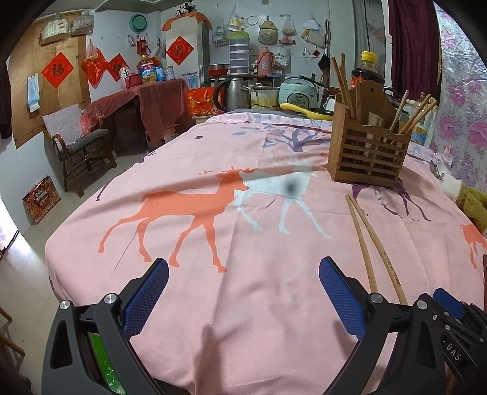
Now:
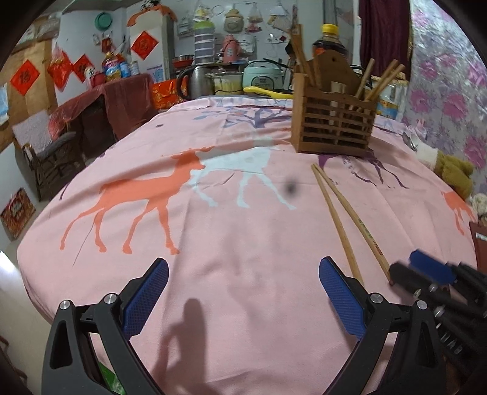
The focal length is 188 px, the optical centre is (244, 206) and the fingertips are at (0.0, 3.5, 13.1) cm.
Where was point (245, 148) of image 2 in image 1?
[286, 172]
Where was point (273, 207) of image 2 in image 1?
[311, 235]
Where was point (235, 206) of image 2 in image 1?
[277, 231]
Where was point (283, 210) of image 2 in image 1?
[319, 238]
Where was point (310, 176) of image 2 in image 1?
[344, 207]
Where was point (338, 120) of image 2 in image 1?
[373, 152]
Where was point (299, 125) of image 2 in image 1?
[338, 155]
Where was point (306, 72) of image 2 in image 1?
[347, 104]
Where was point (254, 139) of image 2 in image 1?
[294, 164]
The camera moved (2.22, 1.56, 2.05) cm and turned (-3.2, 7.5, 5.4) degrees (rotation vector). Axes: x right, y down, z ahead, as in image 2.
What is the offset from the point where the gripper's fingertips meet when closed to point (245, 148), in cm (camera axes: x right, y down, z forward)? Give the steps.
In image 1: (286, 172)
Lens distortion: too large to triangulate
Estimated depth: about 30.6 cm
Right of the camera: about 0.2 cm
Down from the camera: about -10.0 cm
From the fingertips = (right, down, depth) - fingertips = (0.2, -10.0, 30.6) - (0.0, 3.5, 13.1) = (0.2, -13.5, 17.5) cm
Would the fingertips close on that exact spot? no
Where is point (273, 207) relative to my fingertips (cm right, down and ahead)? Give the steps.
In image 1: (311, 235)
Lens distortion: too large to triangulate
Estimated depth: about 20.2 cm
Right of the camera = (x - centre x) * depth / focal length = (273 - 244) * 20.2 / 188 = 3.1 cm
Down from the camera = (y - centre y) * depth / focal length = (207 - 206) * 20.2 / 188 = 0.1 cm
From the fingertips = (right, down, depth) - fingertips = (3.1, 0.1, 20.2) - (0.0, 3.5, 13.1) = (3.1, -3.4, 7.1) cm
Would the fingertips close on that exact spot? no
